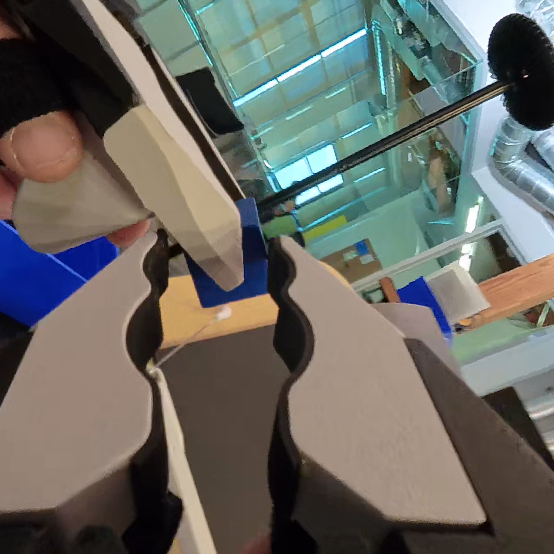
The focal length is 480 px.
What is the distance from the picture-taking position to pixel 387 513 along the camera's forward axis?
6.5 centimetres

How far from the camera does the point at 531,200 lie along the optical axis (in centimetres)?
401.0

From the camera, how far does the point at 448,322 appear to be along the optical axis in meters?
1.596

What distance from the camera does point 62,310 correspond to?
3.71 inches

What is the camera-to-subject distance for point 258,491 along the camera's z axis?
1.062 feet

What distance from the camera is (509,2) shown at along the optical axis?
3215mm

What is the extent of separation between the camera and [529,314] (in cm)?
413.0

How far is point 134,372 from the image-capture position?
0.267 ft
